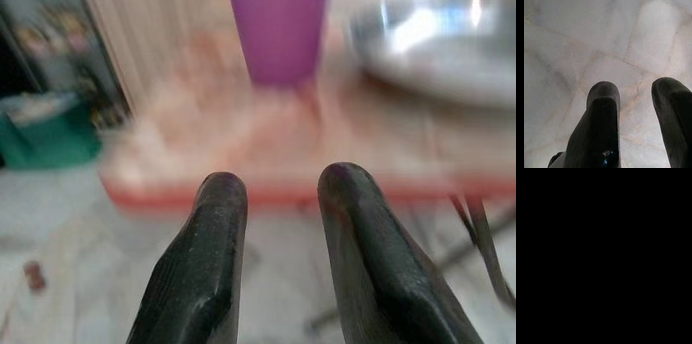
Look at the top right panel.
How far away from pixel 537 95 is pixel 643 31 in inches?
17.12

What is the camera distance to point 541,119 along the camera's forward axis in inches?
25.88

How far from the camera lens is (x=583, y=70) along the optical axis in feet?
2.211

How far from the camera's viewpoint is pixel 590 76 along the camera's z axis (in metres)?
0.672

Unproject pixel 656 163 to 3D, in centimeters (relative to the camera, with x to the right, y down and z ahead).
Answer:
(16.2, 26.9, 64.2)

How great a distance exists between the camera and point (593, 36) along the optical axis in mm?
686

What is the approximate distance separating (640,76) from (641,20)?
20.4 cm

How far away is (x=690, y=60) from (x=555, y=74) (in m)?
0.478

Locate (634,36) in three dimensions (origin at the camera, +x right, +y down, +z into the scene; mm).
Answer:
(94, -167, 685)

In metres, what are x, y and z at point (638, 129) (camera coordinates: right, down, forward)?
(0.104, 0.156, 0.654)

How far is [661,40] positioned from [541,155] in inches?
22.54

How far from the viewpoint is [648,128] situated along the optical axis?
2.142 feet

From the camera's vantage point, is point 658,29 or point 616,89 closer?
point 616,89

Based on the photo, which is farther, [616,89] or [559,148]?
[559,148]

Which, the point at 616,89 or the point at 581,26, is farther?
the point at 581,26

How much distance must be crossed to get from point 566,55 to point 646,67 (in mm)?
284

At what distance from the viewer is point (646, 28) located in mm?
688

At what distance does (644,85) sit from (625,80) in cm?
6.9

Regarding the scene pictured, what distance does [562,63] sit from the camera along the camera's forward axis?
0.677 m

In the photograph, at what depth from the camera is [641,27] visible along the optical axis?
68.8 cm

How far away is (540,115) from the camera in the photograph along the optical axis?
0.659 metres
